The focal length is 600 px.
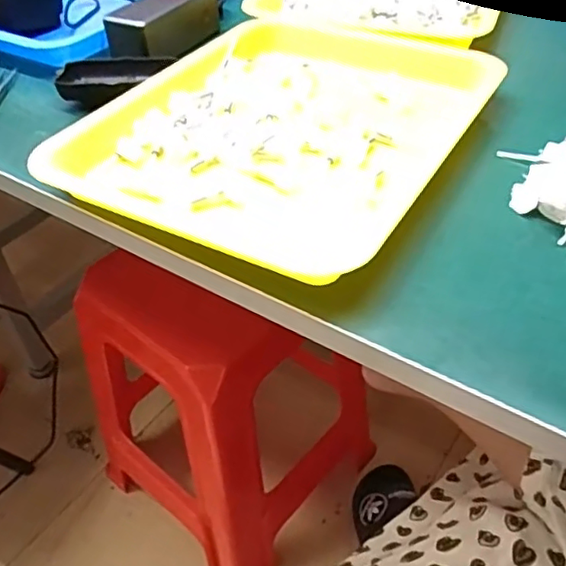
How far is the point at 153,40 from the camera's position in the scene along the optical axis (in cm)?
58.1

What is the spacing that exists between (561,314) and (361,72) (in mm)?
315

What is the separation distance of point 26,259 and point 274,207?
4.256 ft

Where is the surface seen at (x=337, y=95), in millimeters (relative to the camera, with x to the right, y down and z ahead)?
(48, -166, 532)

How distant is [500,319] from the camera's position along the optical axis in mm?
336

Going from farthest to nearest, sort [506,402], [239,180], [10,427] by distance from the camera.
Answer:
[10,427] > [239,180] > [506,402]

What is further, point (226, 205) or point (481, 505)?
point (481, 505)

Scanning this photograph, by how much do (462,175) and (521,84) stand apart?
6.77 inches

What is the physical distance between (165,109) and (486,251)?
0.930 ft

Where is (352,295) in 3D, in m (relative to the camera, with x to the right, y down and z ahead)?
(0.041, 0.007, 0.351)

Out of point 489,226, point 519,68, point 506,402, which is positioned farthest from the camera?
point 519,68

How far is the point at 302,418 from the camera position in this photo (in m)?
1.033

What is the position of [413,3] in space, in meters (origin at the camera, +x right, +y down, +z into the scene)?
(0.134, -0.287, 0.615)

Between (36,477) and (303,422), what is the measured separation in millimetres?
489

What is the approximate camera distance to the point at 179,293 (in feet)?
2.561

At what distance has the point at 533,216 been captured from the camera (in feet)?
1.319

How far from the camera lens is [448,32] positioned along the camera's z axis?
0.602 m

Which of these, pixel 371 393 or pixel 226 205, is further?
pixel 371 393

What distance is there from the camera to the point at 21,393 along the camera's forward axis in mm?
1241

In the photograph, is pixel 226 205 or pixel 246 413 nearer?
pixel 226 205

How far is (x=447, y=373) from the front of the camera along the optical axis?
0.310m

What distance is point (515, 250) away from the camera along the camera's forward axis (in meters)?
0.378

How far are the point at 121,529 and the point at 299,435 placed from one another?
0.333 metres
